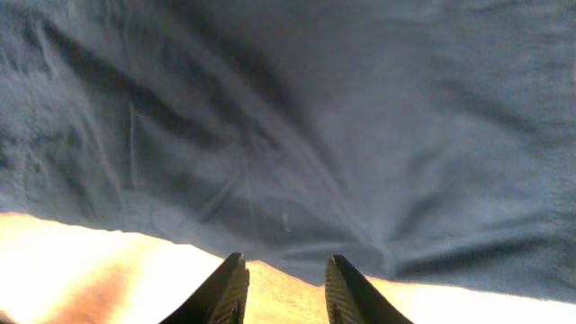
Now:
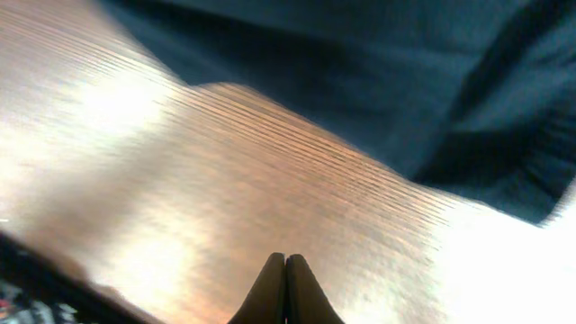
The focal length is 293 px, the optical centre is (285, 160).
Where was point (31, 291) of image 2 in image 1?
out of view
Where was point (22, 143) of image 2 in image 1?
[50, 234]
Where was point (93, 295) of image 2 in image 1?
out of view
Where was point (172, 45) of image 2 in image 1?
[137, 145]
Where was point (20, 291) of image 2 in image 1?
out of view
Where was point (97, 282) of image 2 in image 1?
out of view
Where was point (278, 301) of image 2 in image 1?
on the gripper
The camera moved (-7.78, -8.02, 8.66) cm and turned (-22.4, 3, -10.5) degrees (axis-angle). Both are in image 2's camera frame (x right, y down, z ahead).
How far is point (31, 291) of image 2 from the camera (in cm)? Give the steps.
Same point in image 1: out of view, so can't triangulate
Estimated depth ≈ 28.6 cm
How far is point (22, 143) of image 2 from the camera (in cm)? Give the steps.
Same point in image 1: (50, 234)
Lens distortion: small
With the camera's turn undone = (50, 234) rotated by (22.4, -3, 10.5) degrees = (22, 71)
Disparity in y = 71 − 143 = -72 px
Pixels from centre = 71 − 160 = -89 px
Depth = (focal length × move down − pixels from centre × move ahead) ÷ disparity = (293 × (-8.02) − (-89) × 8.66) ÷ (-72) = (-2349.86 − (-770.74)) ÷ (-72) = -1579.12 ÷ (-72) = 21.9 cm
